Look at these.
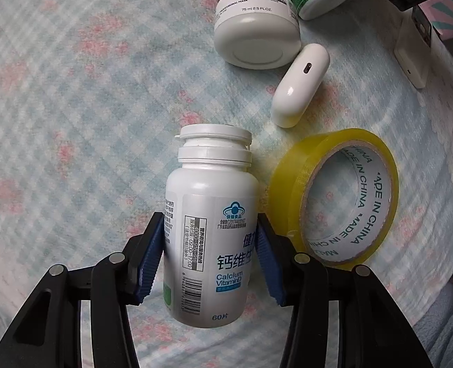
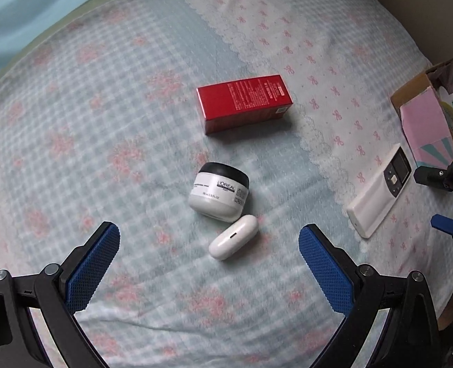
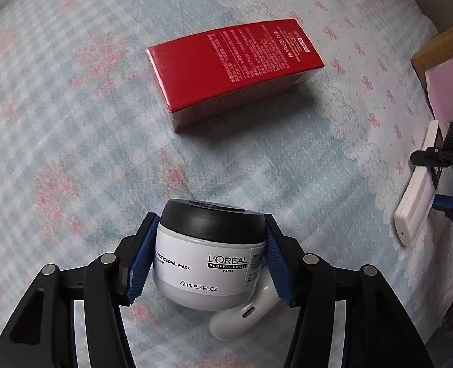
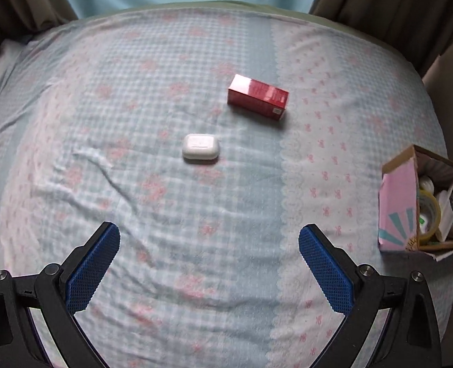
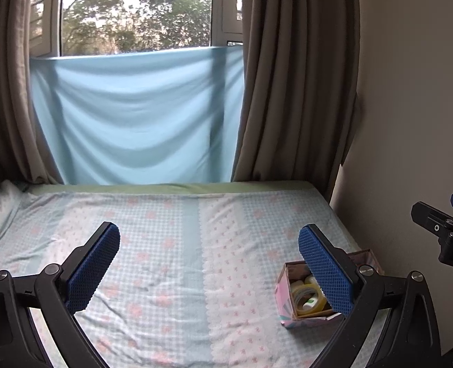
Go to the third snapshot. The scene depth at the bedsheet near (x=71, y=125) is 12 cm.
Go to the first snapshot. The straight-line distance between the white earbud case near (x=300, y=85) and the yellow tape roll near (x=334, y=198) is 10 cm.
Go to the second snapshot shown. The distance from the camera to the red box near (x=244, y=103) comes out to 22 cm.
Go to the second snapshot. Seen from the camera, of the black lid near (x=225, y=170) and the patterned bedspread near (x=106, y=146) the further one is the patterned bedspread.
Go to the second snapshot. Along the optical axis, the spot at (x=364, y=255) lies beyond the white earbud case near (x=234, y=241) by 5 cm.
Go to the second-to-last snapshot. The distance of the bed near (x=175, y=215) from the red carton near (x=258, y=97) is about 23 cm.
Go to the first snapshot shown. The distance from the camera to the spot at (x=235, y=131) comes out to 10 cm.
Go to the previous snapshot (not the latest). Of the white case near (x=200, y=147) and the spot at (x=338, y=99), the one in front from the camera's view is the white case near (x=200, y=147).
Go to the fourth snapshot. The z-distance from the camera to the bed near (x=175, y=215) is 31 cm.
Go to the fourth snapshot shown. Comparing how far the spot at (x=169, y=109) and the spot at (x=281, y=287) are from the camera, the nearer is the spot at (x=281, y=287).
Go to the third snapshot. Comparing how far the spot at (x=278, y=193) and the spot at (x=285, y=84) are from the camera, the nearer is the spot at (x=285, y=84).
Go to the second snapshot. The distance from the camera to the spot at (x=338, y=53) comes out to 28 cm.
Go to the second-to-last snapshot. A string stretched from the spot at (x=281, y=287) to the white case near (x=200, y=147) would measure 25 cm.
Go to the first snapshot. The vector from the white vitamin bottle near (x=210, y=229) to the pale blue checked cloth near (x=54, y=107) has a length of 15 cm.
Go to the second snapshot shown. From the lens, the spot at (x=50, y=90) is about 23 cm away.
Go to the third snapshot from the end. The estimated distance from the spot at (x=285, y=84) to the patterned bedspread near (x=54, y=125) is 17 cm.
